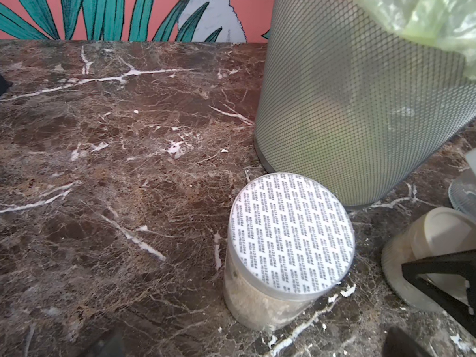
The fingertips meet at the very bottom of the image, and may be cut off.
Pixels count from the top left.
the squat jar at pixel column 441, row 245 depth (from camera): 24 centimetres.
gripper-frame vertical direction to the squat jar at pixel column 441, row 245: Down.
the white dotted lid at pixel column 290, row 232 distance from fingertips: 8 centimetres.
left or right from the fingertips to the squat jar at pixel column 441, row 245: Right.
